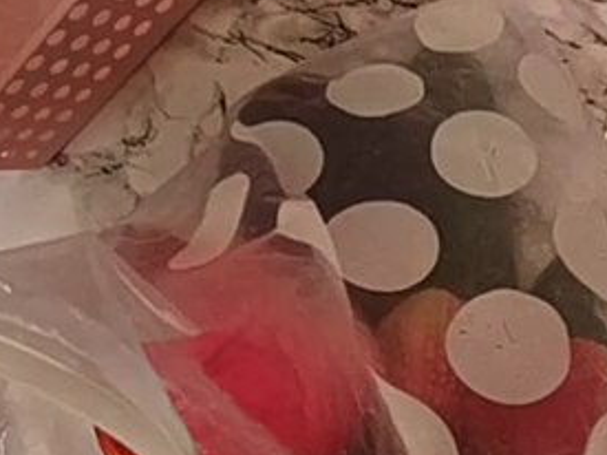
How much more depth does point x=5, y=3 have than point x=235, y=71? 5.6 cm.
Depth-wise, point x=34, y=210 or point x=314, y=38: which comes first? Point x=314, y=38.
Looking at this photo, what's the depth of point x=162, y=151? 35.3 cm.
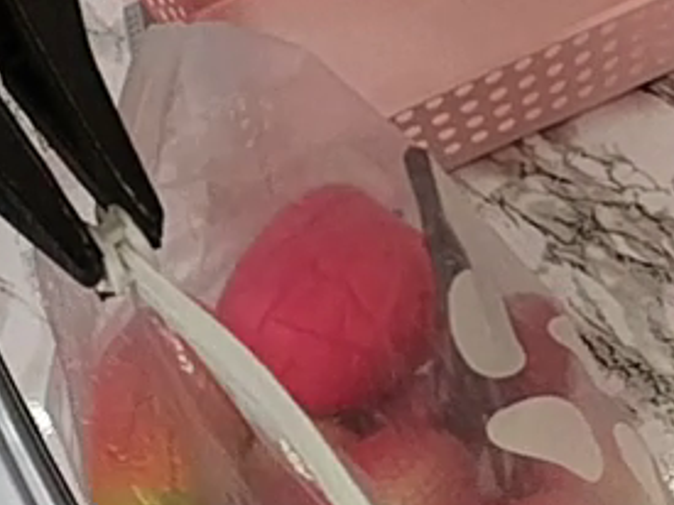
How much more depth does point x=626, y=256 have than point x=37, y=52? 25.3 cm.
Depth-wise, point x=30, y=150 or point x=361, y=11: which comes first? Point x=30, y=150.
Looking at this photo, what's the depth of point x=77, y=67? 14.4 cm.
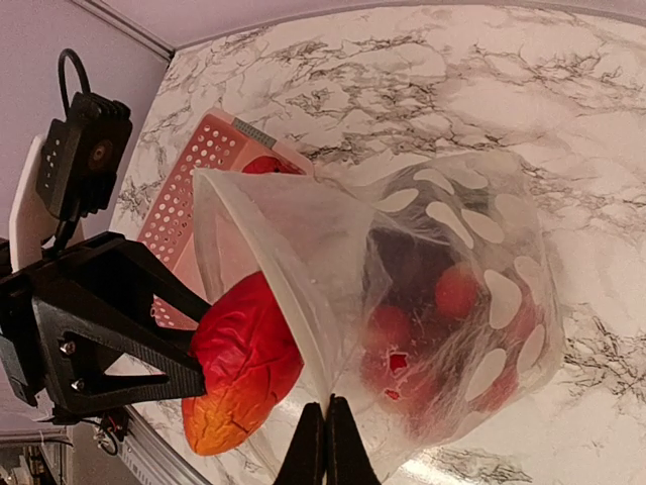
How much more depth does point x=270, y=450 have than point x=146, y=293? 18.2 cm.
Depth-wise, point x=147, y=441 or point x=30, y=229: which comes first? Point x=30, y=229.
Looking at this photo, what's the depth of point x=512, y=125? 29.4 cm.
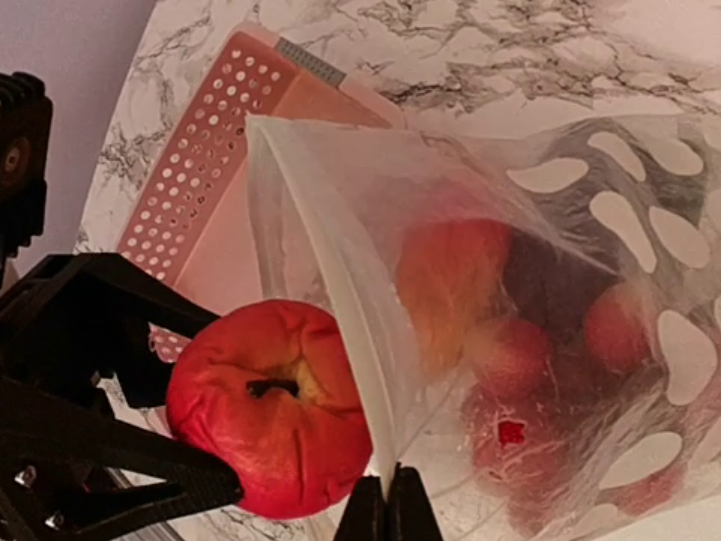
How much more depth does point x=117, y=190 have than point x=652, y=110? 33.6 cm.
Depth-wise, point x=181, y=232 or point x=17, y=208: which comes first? Point x=17, y=208.
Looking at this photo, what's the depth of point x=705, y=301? 23.4 cm.
